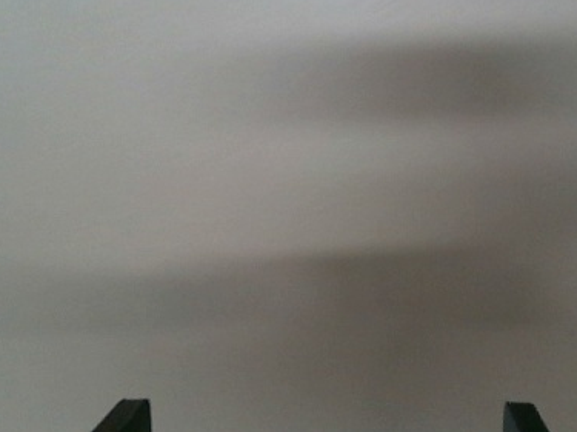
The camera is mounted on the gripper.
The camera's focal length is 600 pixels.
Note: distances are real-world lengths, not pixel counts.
Straight-line distance, pixel [422, 275] to pixel [342, 54]: 3.9 inches.
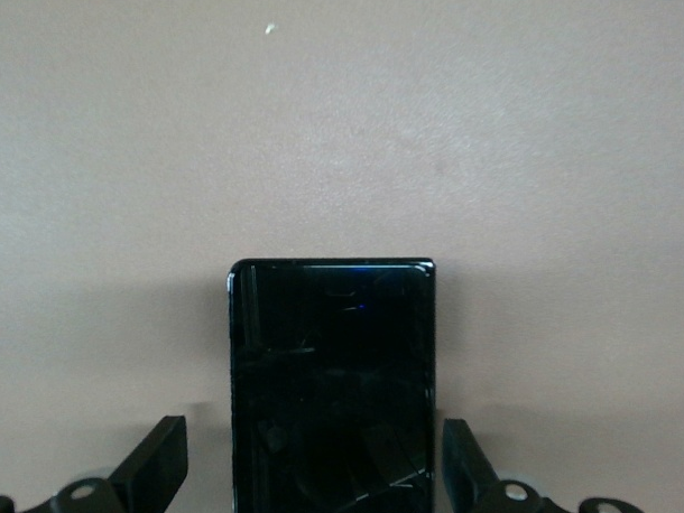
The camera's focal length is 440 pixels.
Straight-line distance, pixel [105, 111] to pixel [618, 474]: 8.9 inches.
